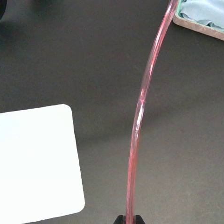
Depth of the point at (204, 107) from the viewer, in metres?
The camera is 0.283 m from the point at (204, 107).
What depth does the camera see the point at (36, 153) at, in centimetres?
That's 26.6 cm.
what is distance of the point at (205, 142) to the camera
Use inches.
About 10.8 in.
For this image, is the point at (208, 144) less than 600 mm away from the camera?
Yes
